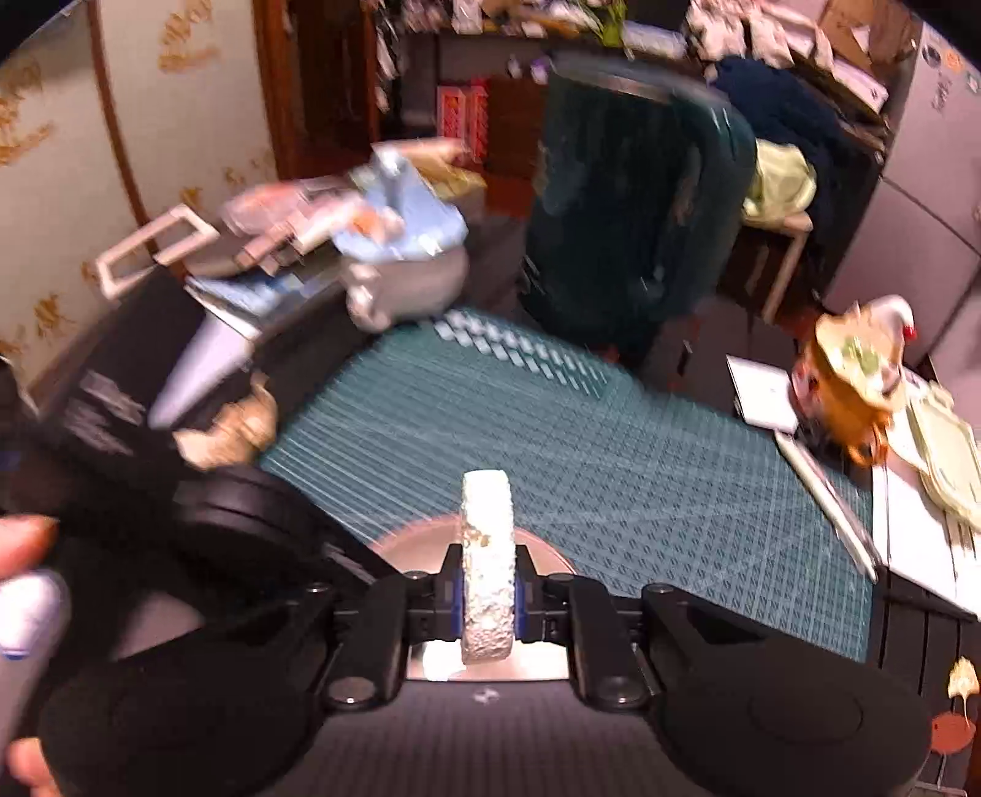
What's the physical length of the pale sponge? (Unit: cm) Roughly is fine. Just the number. 5
Between the pale sponge @ (485, 513) and the dark green container @ (645, 156), how far is it? (Unit: cm) Roughly is fine. Just the number. 27
closest to cam between the pale sponge and the dark green container? pale sponge
